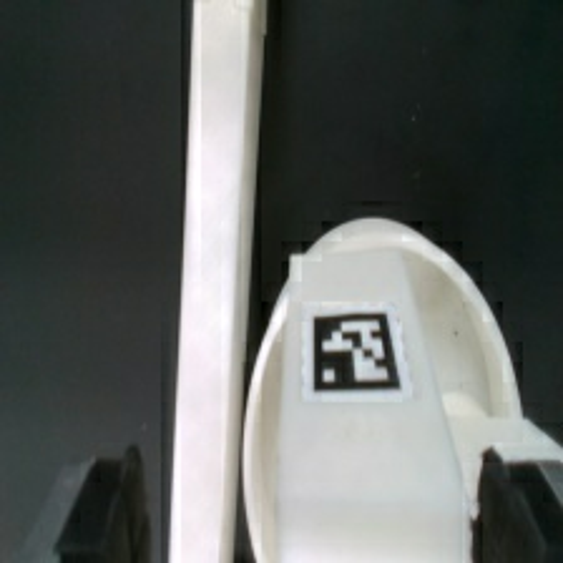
I'd like the distance from the camera to pixel (478, 106). (in centimeters) Roughly 15.9 centimeters from the viewpoint.
In this image, which is closer: pixel (33, 255) or pixel (506, 61)? The nearer one is pixel (506, 61).
Camera-to-pixel (76, 169) range? (in centimeters) The camera is 18.0 centimeters from pixel (76, 169).
From the camera, how far is pixel (483, 317)? (in centimeters) Depth: 14.0 centimeters.
Would you say pixel (453, 526) sits under 4.4 centimeters away from the camera? Answer yes or no. no
